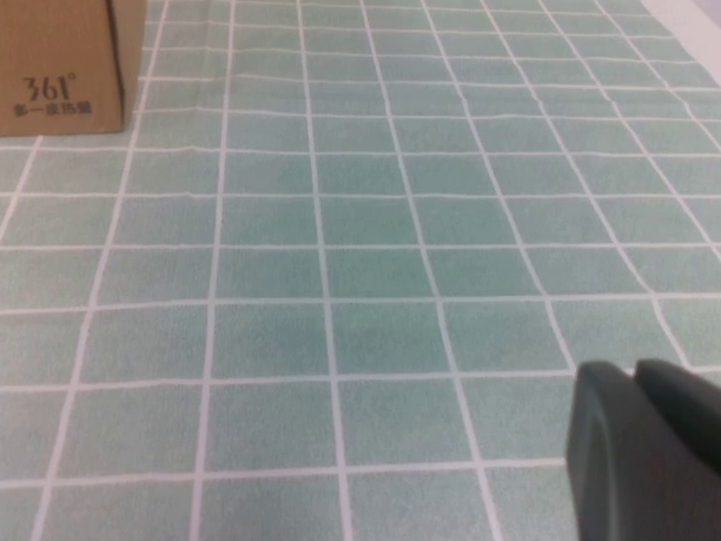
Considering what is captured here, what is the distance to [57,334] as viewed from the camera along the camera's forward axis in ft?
0.95

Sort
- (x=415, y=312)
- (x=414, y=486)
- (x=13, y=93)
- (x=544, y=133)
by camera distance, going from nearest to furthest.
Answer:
1. (x=414, y=486)
2. (x=415, y=312)
3. (x=13, y=93)
4. (x=544, y=133)

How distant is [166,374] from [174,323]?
1.06 inches

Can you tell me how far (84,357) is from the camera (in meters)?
0.28

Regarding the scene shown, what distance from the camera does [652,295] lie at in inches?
12.97

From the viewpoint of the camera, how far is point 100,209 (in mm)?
349

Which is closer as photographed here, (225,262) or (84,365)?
(84,365)

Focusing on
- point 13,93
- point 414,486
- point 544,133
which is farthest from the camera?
point 544,133

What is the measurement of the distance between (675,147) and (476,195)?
136 mm

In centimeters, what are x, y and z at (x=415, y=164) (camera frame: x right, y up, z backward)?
(3.0, 5.8, -39.5)

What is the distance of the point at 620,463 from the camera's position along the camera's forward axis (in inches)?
3.28

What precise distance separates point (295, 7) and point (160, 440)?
14.70 inches

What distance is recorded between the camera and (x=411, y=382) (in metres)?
0.28

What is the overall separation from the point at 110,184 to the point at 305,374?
157 millimetres

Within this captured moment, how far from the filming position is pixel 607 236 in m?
0.36

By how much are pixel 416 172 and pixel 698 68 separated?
0.25 m

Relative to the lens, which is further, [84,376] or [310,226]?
[310,226]

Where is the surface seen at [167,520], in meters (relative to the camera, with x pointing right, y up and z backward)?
(-0.063, -0.082, -0.234)

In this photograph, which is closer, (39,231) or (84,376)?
(84,376)

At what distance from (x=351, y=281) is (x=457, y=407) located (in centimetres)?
8.0

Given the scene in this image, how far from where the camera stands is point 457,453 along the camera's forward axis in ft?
0.85

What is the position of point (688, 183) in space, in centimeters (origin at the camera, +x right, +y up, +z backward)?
(18.1, 4.8, -39.8)

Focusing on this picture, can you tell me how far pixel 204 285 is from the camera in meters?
0.32
